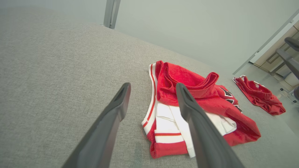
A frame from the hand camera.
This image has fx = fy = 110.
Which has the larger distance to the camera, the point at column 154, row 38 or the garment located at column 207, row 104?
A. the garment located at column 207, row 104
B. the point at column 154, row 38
B
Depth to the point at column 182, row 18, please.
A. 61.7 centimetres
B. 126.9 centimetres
A
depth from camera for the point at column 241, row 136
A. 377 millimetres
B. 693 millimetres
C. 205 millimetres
C
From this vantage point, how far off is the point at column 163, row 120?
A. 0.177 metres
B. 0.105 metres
A
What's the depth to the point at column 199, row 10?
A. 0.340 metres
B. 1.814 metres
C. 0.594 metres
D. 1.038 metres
C
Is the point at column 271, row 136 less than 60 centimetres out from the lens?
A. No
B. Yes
B
